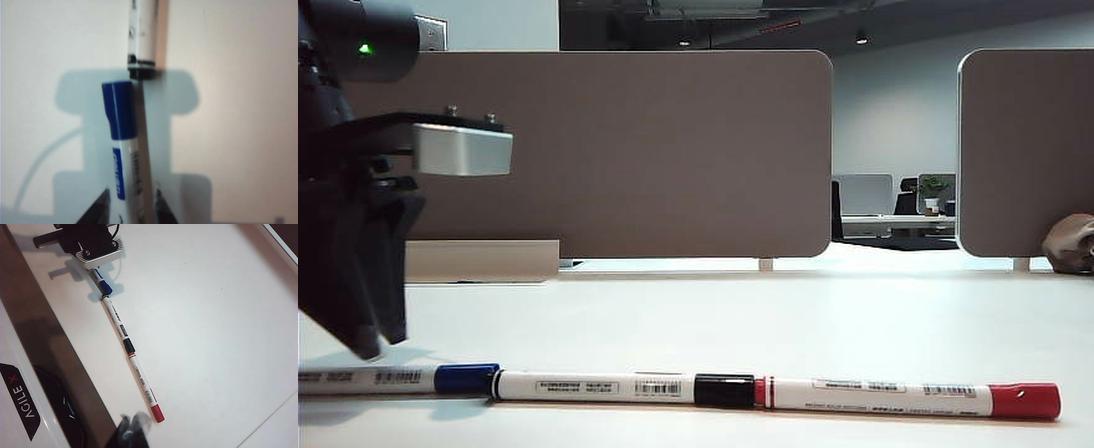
The distance from the camera to the blue marker at column 122, row 154 comes out to 11.5 centimetres.
Of the spot at column 233, row 27 and the spot at column 15, row 192, the shallower in depth is the spot at column 233, row 27.
The camera sees the spot at column 205, row 95 at a depth of 12.1 centimetres.
Looking through the camera, the spot at column 284, row 70 is about 11.6 centimetres away.
distance from the spot at column 15, row 192 to the spot at column 205, row 95 is roughly 13.5 centimetres
The blue marker at column 122, row 154 lies at a distance from the spot at column 202, row 112 of about 5.1 centimetres.
From where the picture was taken, the spot at column 84, row 179 is about 13.3 centimetres away.
